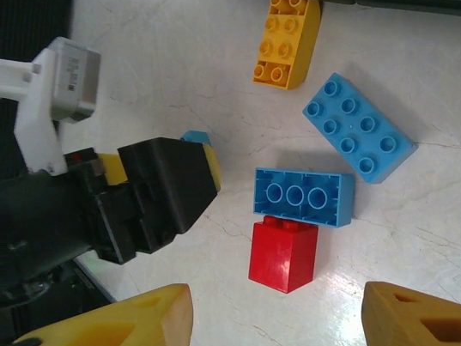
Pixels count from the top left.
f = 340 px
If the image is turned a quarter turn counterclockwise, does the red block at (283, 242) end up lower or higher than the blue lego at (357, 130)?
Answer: lower
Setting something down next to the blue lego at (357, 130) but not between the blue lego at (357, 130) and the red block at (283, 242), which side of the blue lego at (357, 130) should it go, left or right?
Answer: right
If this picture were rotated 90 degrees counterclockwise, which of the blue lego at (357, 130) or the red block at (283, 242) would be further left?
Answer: the blue lego
